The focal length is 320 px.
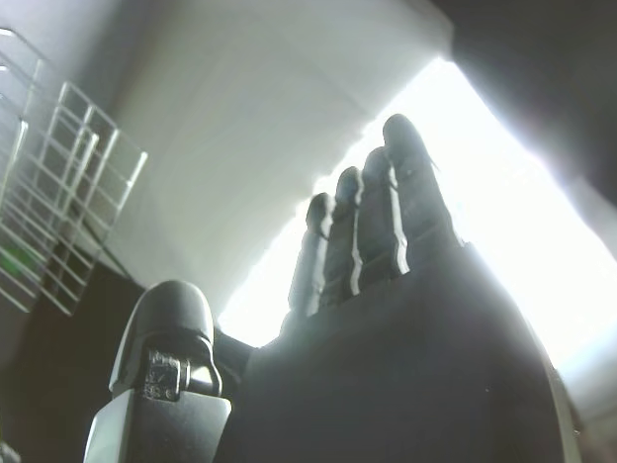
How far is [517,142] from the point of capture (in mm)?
390

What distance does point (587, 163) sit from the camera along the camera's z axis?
0.389 metres

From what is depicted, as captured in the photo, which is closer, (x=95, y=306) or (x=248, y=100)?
(x=248, y=100)

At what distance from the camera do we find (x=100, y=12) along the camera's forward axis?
0.311 metres

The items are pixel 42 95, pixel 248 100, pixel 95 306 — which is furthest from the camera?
pixel 95 306

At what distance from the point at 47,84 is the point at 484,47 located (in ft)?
1.497

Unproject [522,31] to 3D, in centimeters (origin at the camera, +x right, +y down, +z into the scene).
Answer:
(24.6, -23.1, 35.5)

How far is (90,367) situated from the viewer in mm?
634

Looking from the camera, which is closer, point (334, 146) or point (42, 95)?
point (42, 95)

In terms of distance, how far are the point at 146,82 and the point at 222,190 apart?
0.154m

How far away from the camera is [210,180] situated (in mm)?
456

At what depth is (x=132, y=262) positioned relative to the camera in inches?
20.75

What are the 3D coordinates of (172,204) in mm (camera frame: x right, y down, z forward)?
(-195, -39, 477)

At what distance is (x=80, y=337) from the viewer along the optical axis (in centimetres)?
60.5

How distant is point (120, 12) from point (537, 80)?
46.0 cm

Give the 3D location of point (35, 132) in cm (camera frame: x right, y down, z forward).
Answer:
(-27.7, -10.1, 34.1)

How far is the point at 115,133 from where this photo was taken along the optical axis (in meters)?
0.262

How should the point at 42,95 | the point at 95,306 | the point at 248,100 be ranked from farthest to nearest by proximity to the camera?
the point at 95,306 → the point at 248,100 → the point at 42,95

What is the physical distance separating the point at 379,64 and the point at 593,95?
26.4 cm

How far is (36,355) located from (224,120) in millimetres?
576

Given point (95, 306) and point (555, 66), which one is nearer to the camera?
point (555, 66)

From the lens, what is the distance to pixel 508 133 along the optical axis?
38.7 cm

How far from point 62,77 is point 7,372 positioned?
554 millimetres
